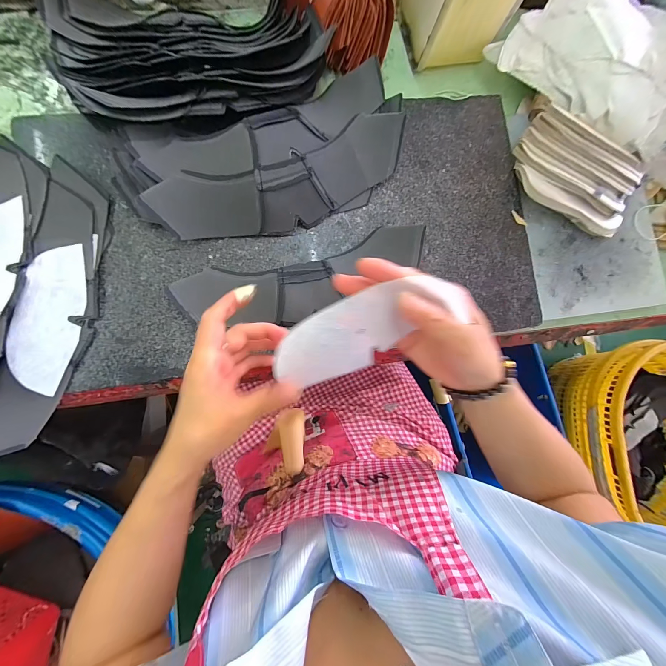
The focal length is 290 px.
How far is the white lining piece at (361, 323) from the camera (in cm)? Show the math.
Edge pixels: (274, 376), (467, 292)
True span: about 16.8 cm
Span in the image = sqrt((467 - 274)^2 + (376 - 292)^2) = 210 px
Depth = focal length * true span / span in the image = 290 * 16.8 / 210 = 23.2 cm
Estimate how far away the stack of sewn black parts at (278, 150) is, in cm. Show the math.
Edge pixels: (121, 192), (406, 114)
True span: about 35.4 cm
Span in the image = sqrt((406 - 121)^2 + (192 - 114)^2) = 295 px
Depth = focal length * true span / span in the image = 290 * 35.4 / 295 = 34.8 cm
